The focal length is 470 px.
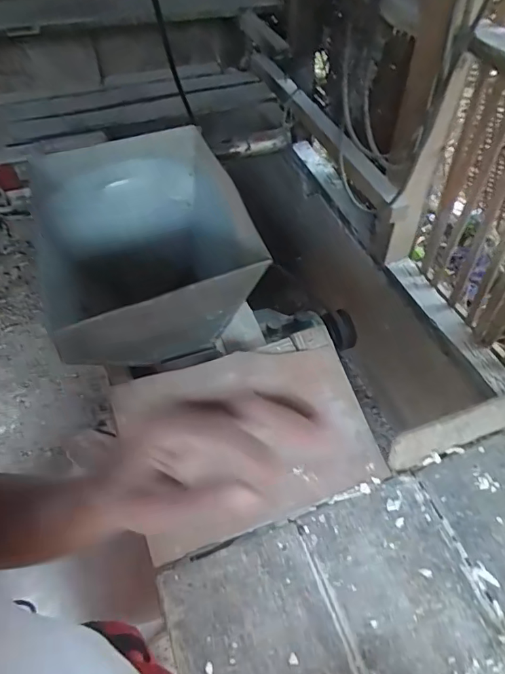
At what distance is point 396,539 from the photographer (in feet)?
1.82

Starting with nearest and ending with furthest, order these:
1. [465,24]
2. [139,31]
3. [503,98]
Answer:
[465,24] → [503,98] → [139,31]

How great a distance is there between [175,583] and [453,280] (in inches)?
41.92

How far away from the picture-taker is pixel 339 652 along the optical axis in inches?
19.17

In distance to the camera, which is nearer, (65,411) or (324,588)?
(324,588)

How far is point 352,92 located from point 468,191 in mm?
449

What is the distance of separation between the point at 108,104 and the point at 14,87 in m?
0.54

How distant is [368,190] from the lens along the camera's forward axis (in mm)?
1393

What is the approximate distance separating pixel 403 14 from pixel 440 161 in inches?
13.02

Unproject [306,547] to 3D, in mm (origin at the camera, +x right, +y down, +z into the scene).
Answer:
(64, 247, 548)

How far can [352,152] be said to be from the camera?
1.34m

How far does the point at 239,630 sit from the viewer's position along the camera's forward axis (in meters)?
0.49

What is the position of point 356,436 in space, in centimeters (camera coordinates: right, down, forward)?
(13.8, 13.3, 62.0)

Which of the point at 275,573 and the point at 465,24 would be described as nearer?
the point at 275,573

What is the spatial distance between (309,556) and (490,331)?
2.864ft

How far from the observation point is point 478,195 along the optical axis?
3.554 ft

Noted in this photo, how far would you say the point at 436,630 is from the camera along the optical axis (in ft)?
1.66

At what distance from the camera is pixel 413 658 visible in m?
0.49

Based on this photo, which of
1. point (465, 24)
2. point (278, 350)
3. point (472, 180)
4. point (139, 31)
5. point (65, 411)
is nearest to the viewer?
point (278, 350)

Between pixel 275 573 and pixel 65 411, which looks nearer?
pixel 275 573

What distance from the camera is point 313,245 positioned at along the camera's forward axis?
181.0 cm

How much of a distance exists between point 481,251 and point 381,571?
872mm

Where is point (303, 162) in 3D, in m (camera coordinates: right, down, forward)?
(0.188, -0.649, 1.726)
